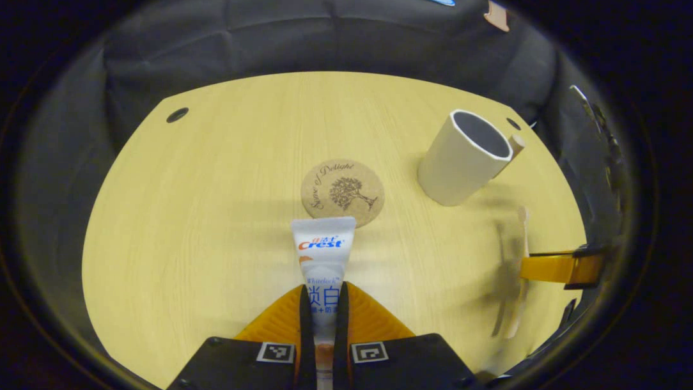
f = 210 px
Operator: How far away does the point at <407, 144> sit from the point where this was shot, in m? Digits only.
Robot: 0.304
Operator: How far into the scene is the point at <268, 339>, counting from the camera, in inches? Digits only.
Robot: 2.7
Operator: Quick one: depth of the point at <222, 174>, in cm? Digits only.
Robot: 23.8
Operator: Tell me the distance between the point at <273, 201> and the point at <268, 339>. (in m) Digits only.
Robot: 0.180
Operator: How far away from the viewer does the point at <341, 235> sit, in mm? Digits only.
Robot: 149
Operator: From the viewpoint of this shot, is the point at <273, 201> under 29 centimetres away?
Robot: yes
